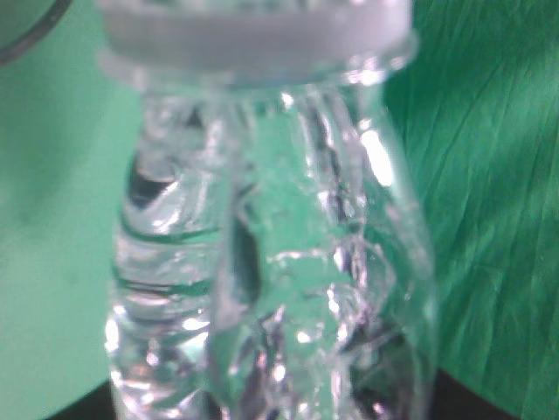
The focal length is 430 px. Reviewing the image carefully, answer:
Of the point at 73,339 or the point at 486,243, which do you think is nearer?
the point at 73,339

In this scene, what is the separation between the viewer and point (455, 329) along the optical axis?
36.6cm

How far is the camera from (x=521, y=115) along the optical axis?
373 millimetres

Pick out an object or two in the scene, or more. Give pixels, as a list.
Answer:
- bottle (272, 263)

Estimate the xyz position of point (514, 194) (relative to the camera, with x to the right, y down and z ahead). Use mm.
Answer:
(197, 0, 366)

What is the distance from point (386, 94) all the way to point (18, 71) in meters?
0.33

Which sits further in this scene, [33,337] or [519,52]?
[519,52]

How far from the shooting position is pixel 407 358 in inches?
3.34

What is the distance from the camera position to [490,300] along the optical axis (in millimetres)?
360

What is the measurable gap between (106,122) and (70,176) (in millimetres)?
28

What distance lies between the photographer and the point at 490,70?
38.6cm

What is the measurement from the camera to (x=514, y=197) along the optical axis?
1.201ft

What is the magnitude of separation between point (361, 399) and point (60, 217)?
13.8cm

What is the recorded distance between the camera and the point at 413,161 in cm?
39.6

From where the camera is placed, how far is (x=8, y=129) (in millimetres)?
152

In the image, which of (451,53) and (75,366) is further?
(451,53)

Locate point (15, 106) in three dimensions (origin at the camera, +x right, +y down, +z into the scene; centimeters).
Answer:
(-9.4, -3.1, 15.3)

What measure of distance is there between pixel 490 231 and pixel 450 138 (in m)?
0.09
